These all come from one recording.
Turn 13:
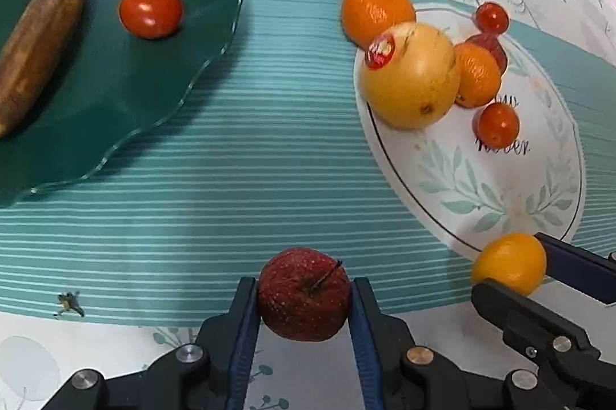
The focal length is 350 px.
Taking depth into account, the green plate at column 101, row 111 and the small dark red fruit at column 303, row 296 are 0.137 m apart.
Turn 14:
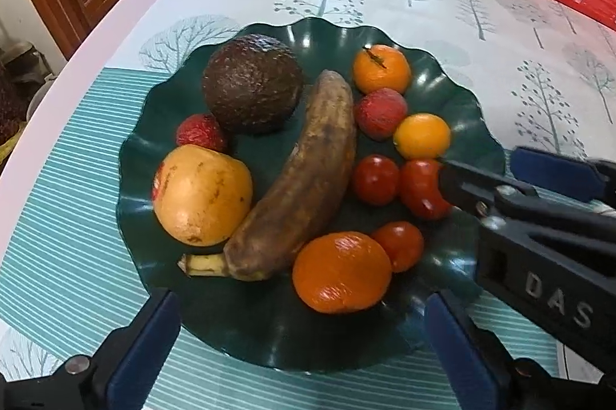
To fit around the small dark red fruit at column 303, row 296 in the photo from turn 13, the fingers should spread 0.029 m.
